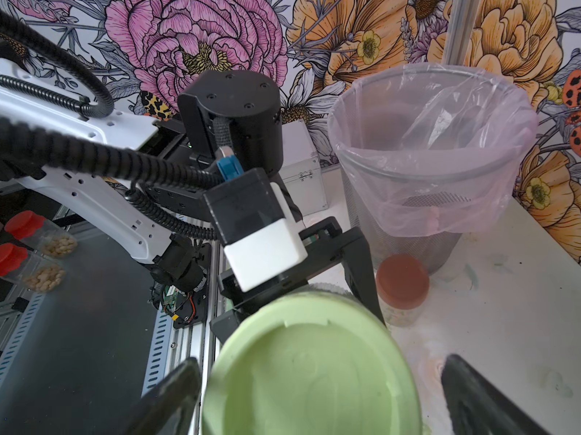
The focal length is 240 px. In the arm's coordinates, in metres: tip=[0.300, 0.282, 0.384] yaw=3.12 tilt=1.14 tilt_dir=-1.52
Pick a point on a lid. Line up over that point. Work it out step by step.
Lid: at (311, 376)
Spot straight below the gripper: (324, 369)
Gap right in the picture ≈ -0.006 m
Gap up in the picture ≈ -0.002 m
Picture right, in the arm's axes = (cos(yaw), sin(yaw)) = (cos(3.12), sin(3.12)) = (-1.000, 0.022)
Picture up, in the arm's axes = (-sin(yaw), cos(yaw)) = (-0.022, -1.000)
Move = gap right × picture right + gap up × picture up = -0.006 × (-1.000, 0.022) + (-0.002) × (-0.022, -1.000) = (0.006, 0.002) m
New position = tip + move = (0.300, 0.282) + (0.006, 0.002) = (0.306, 0.284) m
Length of the move = √(0.006² + 0.002²) = 0.006 m
Lined up already (within 0.02 m)? 0.006 < 0.02, so yes
